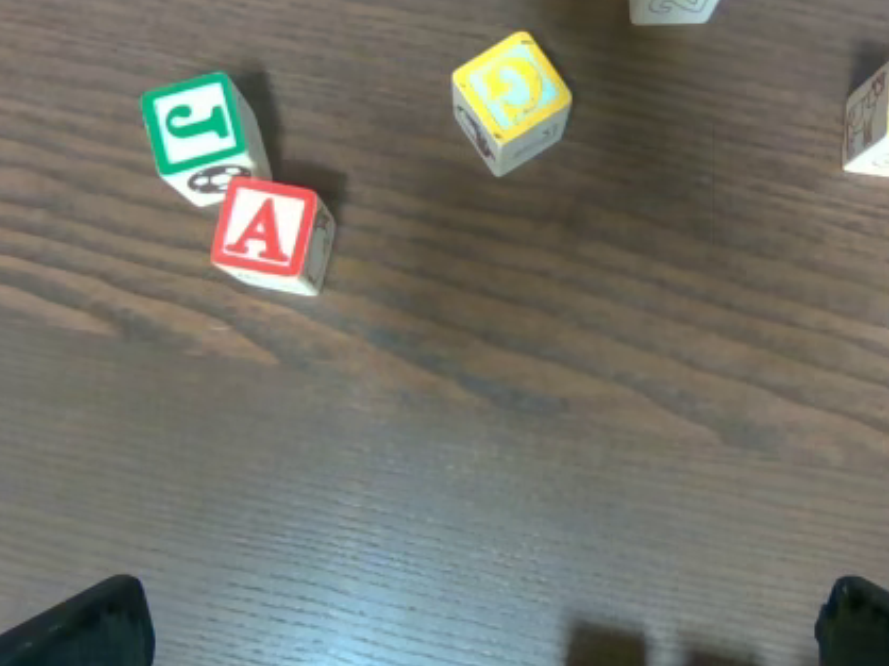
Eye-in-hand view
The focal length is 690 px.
Sliding the red-bordered cube at (x=273, y=235) straight sideways out of the frame, which way is the shorter trip, left or right? left
Which vertical edge of the picture, left or right, is furthest from the red-bordered cube at (x=273, y=235)? right
